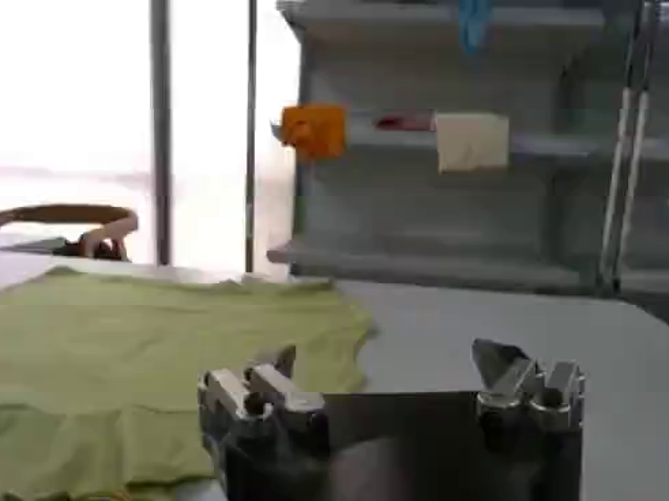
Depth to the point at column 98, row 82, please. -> 2061 millimetres
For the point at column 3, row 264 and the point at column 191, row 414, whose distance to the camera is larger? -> the point at column 3, row 264
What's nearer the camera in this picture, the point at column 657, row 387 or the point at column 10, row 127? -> the point at column 657, row 387
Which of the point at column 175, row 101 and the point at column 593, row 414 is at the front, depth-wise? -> the point at column 593, row 414
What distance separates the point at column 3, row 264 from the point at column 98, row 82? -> 1596 millimetres
